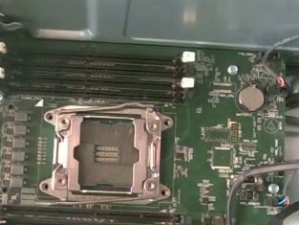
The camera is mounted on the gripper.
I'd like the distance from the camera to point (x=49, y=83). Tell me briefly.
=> The range from the camera to point (x=49, y=83) is 0.303 m.
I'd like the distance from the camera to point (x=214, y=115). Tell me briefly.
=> The range from the camera to point (x=214, y=115) is 0.316 m.
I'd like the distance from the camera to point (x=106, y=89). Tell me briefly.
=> The range from the camera to point (x=106, y=89) is 0.307 m.
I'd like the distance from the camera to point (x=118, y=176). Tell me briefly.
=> The range from the camera to point (x=118, y=176) is 0.294 m.
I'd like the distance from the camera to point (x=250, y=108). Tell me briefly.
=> The range from the camera to point (x=250, y=108) is 0.316 m.
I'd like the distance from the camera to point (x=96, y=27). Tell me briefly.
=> The range from the camera to point (x=96, y=27) is 0.293 m.
